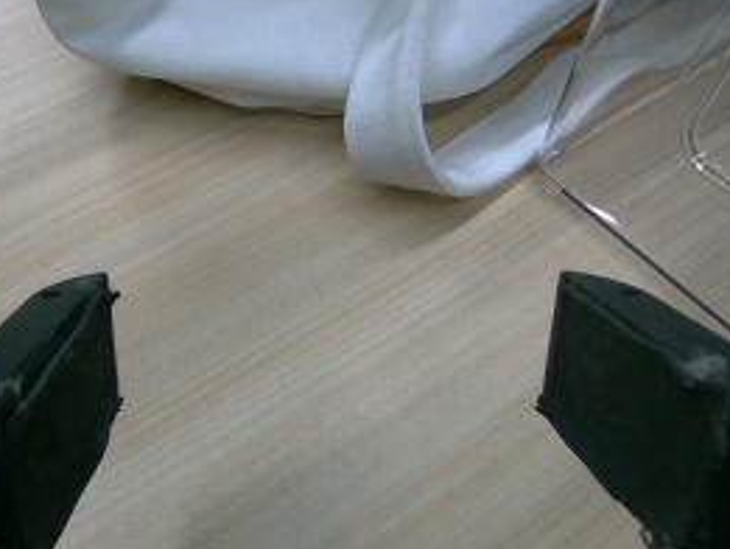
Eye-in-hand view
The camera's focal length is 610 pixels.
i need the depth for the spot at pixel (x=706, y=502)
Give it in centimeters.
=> 7.3
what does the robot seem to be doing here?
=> the open gripper seems to be nearing a white fabric item with a strap, maybe to grab it, though the exact task isn't clear.
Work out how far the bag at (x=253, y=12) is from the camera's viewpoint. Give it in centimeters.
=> 18.0
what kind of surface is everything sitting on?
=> it's a light surface with a wood grain look.
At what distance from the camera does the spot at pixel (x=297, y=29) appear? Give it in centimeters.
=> 17.9
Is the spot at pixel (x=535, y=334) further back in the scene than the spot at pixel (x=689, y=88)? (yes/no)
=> No
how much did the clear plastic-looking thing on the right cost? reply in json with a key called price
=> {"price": "can't tell from the photo"}
